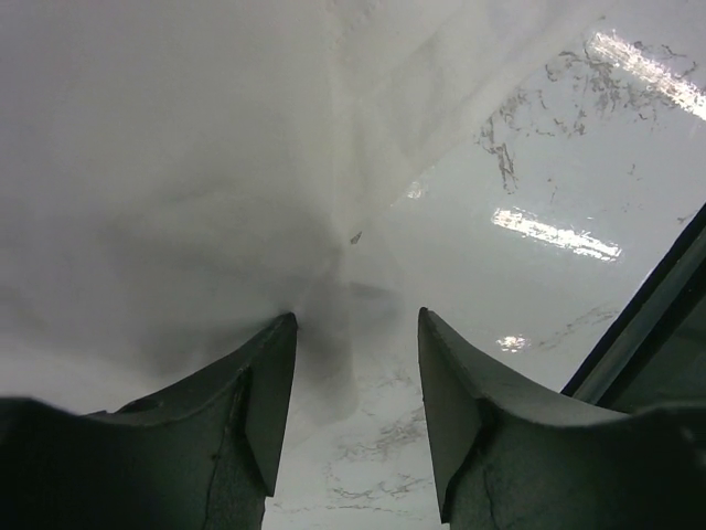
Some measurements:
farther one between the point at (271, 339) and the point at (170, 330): The point at (170, 330).
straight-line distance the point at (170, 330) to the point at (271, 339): 0.048 meters.
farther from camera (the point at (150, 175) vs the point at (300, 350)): The point at (300, 350).
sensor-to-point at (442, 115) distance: 0.128 meters.
